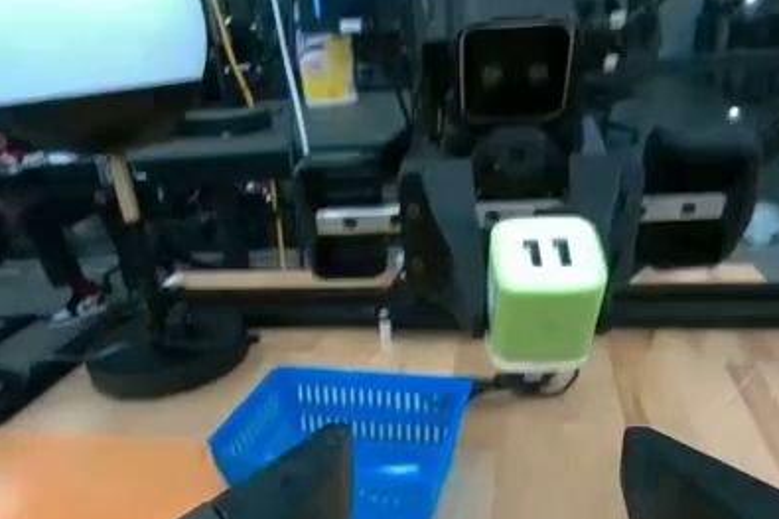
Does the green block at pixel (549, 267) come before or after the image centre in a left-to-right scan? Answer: After
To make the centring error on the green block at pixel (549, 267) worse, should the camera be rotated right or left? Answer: Left
